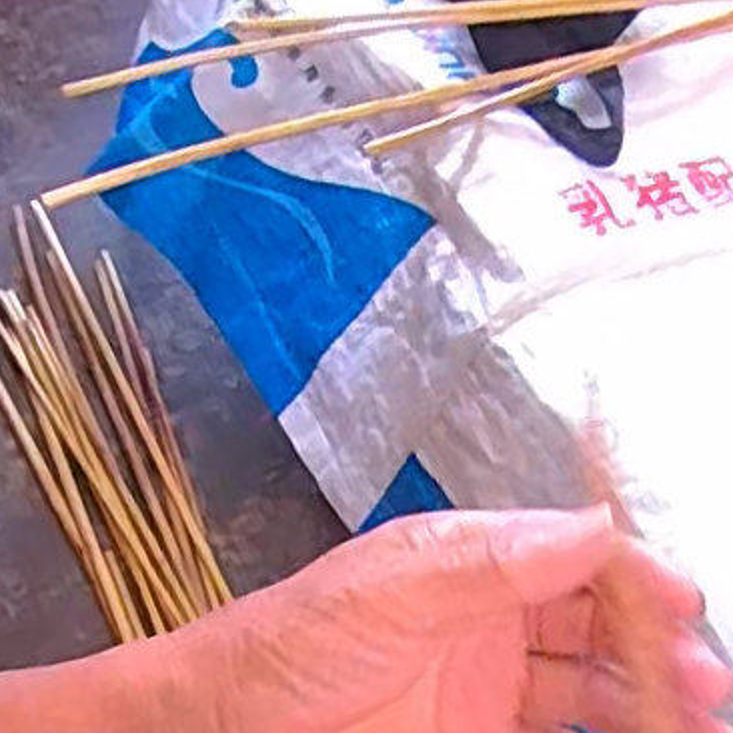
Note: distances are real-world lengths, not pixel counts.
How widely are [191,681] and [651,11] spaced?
0.61 metres

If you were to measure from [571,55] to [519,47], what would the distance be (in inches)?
1.63

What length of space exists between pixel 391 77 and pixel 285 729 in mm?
525

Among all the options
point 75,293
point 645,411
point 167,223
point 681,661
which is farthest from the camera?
point 75,293

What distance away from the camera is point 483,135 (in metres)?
0.68

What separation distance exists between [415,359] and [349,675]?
411mm

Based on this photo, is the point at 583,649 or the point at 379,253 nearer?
the point at 583,649

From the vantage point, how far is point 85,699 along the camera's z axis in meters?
0.29

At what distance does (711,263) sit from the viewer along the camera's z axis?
649 millimetres

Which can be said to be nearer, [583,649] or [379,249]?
[583,649]

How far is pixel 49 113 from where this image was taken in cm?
109.1

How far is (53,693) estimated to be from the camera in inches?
11.43

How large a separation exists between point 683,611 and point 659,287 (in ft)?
1.18

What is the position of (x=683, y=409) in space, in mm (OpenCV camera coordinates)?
(163, 22, 587)

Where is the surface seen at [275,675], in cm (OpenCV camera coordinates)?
(-2.3, 7.8, 28.4)

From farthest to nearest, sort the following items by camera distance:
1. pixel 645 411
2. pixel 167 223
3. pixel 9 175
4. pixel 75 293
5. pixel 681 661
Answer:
pixel 9 175 → pixel 75 293 → pixel 167 223 → pixel 645 411 → pixel 681 661

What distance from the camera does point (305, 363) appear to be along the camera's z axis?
30.43 inches

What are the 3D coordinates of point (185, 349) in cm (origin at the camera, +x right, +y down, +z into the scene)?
(-15.6, -1.5, 95.9)

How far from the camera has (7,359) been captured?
3.054 feet

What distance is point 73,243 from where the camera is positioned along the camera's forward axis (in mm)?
974

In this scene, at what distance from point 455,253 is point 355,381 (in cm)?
11.3

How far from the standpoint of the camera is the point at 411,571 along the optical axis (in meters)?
0.29

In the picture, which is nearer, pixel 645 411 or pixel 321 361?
pixel 645 411
